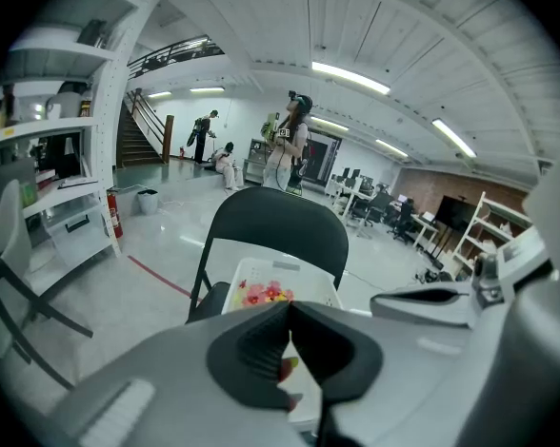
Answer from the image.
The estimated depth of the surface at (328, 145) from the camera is 16.0 feet.
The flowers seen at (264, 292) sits 1.1 feet from the camera.
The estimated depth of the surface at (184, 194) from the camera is 7.0 feet.
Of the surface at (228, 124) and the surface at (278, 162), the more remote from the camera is the surface at (228, 124).
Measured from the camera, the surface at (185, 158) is 13.2 feet away.
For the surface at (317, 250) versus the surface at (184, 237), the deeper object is the surface at (184, 237).
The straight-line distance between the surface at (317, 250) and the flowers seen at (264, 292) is 0.7 feet.
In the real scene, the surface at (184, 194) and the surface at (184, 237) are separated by 3.9 feet, point to point.
